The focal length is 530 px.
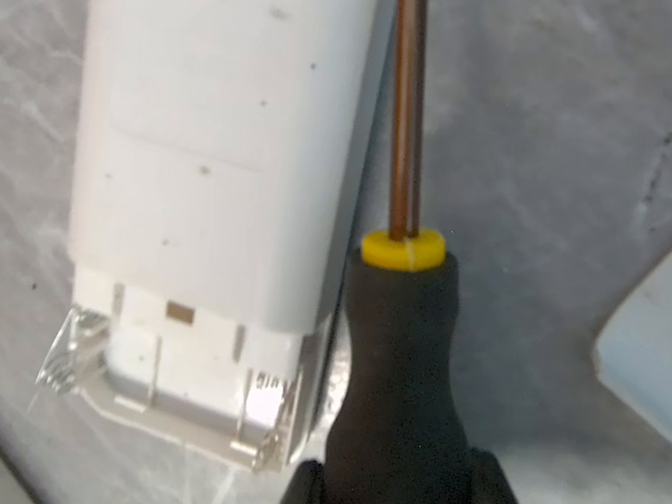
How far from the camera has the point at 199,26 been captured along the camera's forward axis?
0.09m

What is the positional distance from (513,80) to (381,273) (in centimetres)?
4.2

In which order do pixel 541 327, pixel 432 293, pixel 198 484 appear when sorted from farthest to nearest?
1. pixel 198 484
2. pixel 541 327
3. pixel 432 293

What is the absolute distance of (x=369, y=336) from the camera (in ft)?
0.26

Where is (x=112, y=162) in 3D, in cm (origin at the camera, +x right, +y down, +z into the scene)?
(-4.0, -1.6, 10.1)

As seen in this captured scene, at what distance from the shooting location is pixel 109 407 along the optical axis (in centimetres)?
13.5

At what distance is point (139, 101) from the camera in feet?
0.32

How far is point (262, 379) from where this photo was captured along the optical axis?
119 mm

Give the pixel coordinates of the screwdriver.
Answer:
[398,362]

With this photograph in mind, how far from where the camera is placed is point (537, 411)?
0.349ft

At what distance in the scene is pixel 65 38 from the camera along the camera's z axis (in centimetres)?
11.7

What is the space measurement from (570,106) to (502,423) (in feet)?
0.20

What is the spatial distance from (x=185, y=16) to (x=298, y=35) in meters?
0.02

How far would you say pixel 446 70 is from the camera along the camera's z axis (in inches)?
3.66

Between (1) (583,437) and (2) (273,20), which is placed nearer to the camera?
(2) (273,20)

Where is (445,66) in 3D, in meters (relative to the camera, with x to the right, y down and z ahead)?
(0.020, -0.032, 0.093)

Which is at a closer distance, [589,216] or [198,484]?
[589,216]

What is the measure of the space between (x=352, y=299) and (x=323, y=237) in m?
0.01
